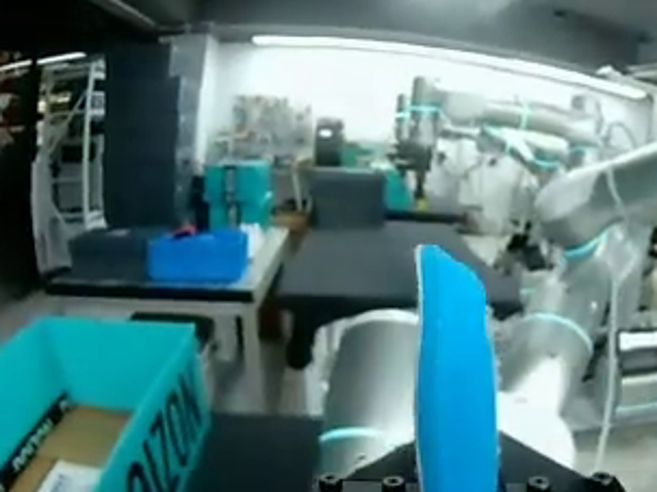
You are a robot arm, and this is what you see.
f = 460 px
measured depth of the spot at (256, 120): 5.48 metres
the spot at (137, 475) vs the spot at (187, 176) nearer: The spot at (137, 475)
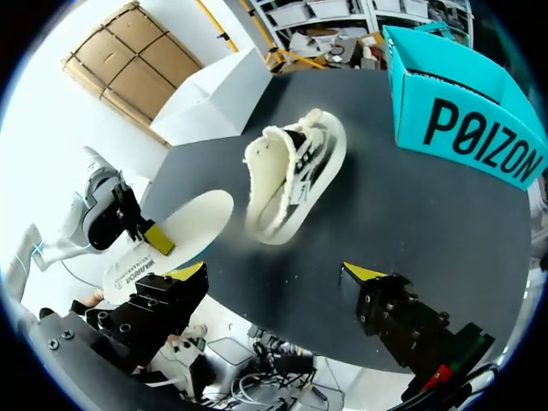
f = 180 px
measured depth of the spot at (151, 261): 0.18 metres
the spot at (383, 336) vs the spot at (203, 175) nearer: The spot at (383, 336)
